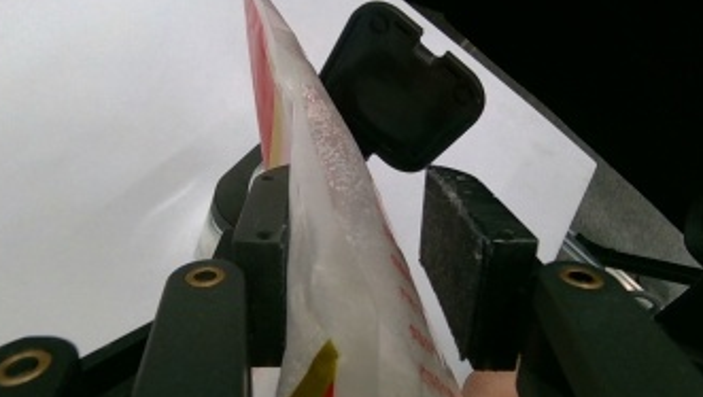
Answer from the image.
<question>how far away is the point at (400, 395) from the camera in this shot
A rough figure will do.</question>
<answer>0.07 m.</answer>
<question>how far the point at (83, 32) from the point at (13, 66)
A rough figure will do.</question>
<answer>0.05 m.</answer>
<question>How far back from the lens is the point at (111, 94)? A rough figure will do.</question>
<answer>0.30 m.</answer>
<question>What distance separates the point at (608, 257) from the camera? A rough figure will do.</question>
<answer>1.29 m.</answer>
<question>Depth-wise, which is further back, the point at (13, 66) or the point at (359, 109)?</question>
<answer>The point at (13, 66).</answer>
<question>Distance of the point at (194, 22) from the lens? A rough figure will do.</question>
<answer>0.35 m.</answer>
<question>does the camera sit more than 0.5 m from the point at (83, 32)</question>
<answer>No.</answer>
